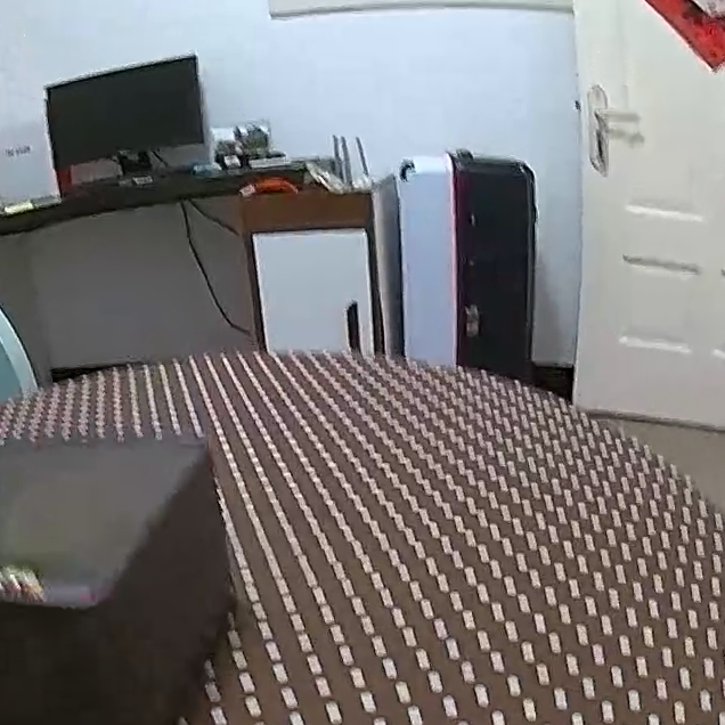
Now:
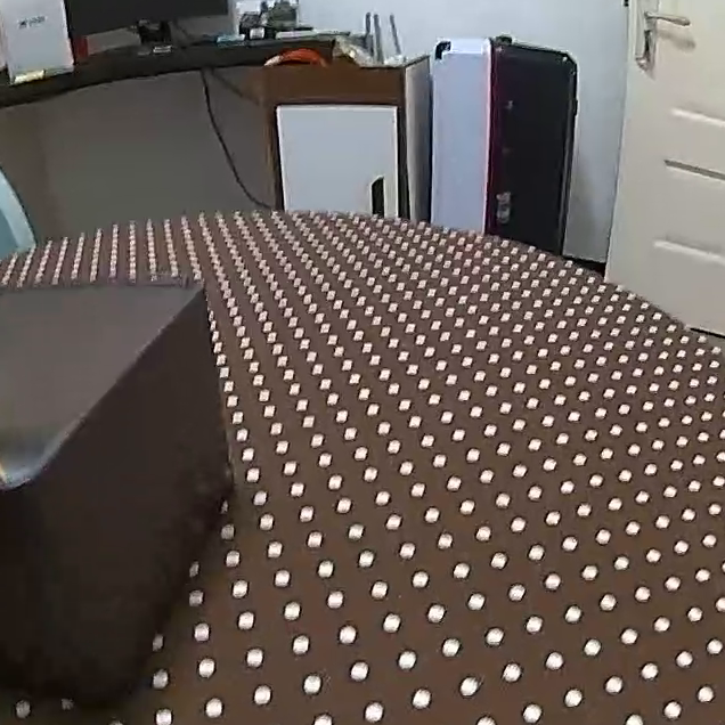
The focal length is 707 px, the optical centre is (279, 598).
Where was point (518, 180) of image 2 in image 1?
[484, 293]
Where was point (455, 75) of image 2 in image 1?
[420, 194]
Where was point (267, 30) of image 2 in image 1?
[241, 158]
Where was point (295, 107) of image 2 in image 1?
[271, 236]
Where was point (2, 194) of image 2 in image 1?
[1, 328]
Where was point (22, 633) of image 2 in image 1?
[80, 716]
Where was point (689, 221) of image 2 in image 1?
[651, 315]
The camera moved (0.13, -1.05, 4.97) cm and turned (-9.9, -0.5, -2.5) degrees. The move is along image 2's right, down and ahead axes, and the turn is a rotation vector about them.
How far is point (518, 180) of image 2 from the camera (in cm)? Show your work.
Match in image 1: (484, 293)
Lens distortion: too large to triangulate
Estimated depth ≈ 135.9 cm
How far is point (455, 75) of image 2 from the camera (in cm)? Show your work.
Match in image 1: (420, 194)
Lens distortion: too large to triangulate
Estimated depth ≈ 120.8 cm
